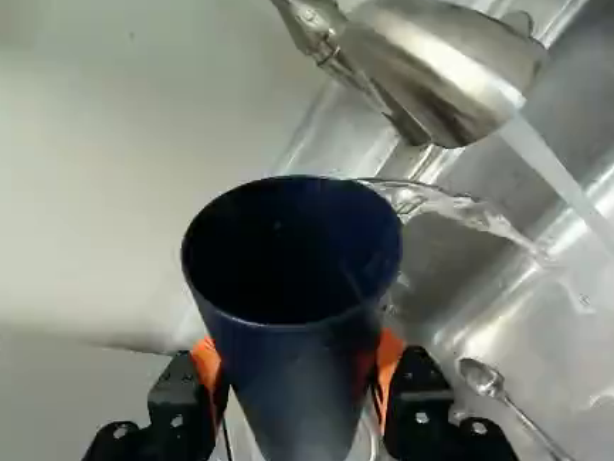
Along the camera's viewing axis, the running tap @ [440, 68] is 15.4 cm out.
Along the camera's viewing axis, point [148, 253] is 48.7 cm out.
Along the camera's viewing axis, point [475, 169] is 38.9 cm out.
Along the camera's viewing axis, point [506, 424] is 40.3 cm out.
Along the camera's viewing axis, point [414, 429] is 11.3 cm out.
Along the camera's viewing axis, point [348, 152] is 47.7 cm out.
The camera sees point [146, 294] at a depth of 52.2 cm.
